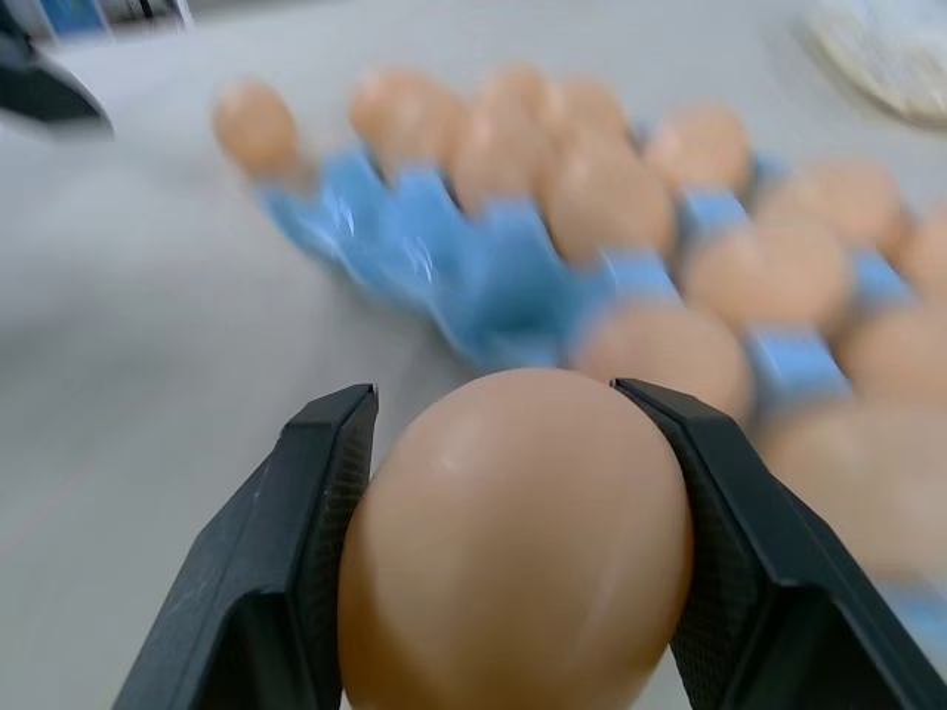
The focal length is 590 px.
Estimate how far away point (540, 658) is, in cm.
6.2
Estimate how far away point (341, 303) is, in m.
0.24
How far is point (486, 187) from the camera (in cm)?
21.6
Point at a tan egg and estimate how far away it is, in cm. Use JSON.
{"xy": [514, 577], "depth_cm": 6.3}
